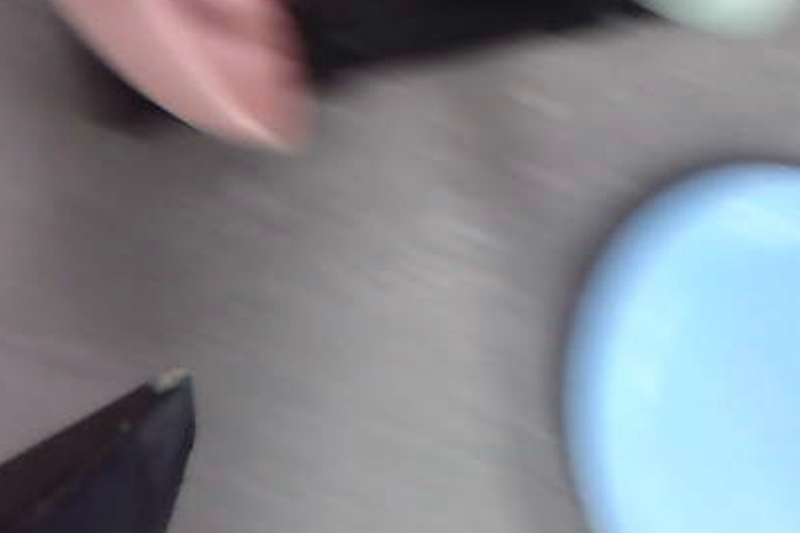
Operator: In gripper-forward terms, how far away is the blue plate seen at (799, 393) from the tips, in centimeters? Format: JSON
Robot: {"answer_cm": 21.5}
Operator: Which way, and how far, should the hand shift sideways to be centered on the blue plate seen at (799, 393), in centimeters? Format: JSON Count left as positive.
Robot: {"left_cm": -11.3}
